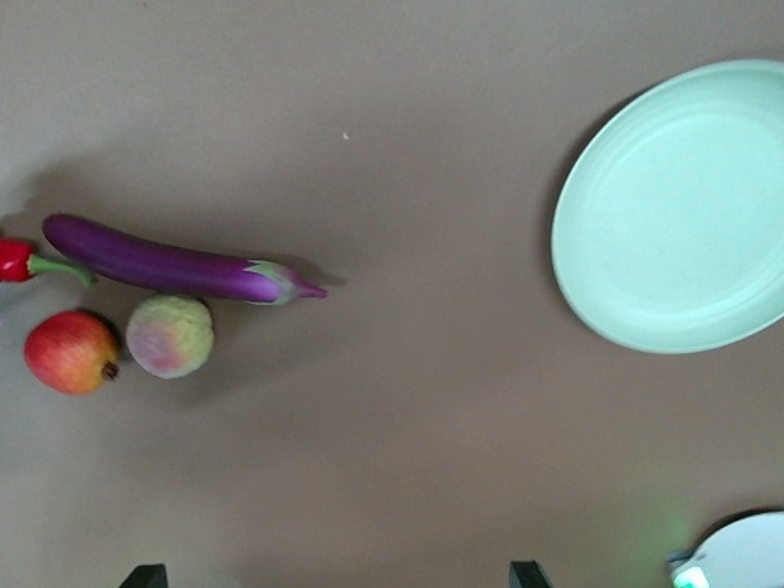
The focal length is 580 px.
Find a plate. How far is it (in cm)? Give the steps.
Pixel: (705, 213)
Edges: (702, 68), (702, 349)
Size in pixels = 349 - 68 = 281 px
Physical size: about 22.2 cm
Depth = focal length * physical size / size in pixels = 580 * 22.2 / 281 = 45.8 cm
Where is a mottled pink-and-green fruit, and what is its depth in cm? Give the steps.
Pixel: (169, 335)
Edges: (126, 336), (214, 336)
Size in pixels = 214 - 126 = 88 px
Physical size: about 7.4 cm
Depth = focal length * physical size / size in pixels = 580 * 7.4 / 88 = 48.8 cm
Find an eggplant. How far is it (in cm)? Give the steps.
Pixel: (115, 255)
Edges: (47, 237), (304, 297)
Size in pixels = sqrt((304 - 47)^2 + (297 - 237)^2) = 264 px
Physical size: about 22.2 cm
Depth = focal length * physical size / size in pixels = 580 * 22.2 / 264 = 48.8 cm
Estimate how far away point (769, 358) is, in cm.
51.7
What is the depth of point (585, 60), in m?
0.41
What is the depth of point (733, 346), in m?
0.51
